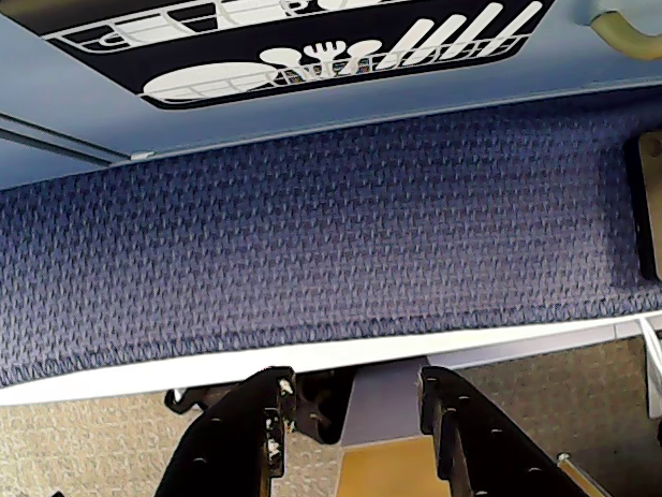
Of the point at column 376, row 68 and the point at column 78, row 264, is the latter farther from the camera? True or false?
True

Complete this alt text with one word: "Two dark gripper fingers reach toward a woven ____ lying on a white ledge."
Mat

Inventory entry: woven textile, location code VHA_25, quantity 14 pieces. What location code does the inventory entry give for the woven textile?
The location code given is VHA_25.

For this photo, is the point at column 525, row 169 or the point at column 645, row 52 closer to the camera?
point at column 645, row 52

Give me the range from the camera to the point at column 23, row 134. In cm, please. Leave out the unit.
26.0

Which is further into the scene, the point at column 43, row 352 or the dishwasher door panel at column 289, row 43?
point at column 43, row 352

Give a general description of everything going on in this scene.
A blue-purple woven mat lies along a white surface, next to a light blue panel printed with white pictures of dishes and cutlery on black. Two dark gripper fingers come in from the bottom, and a beige textured floor shows below the white edge. A pale yellow handle and part of a dark-edged brown object are visible on the right.

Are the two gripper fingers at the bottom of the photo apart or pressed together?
The two gripper fingers are apart.

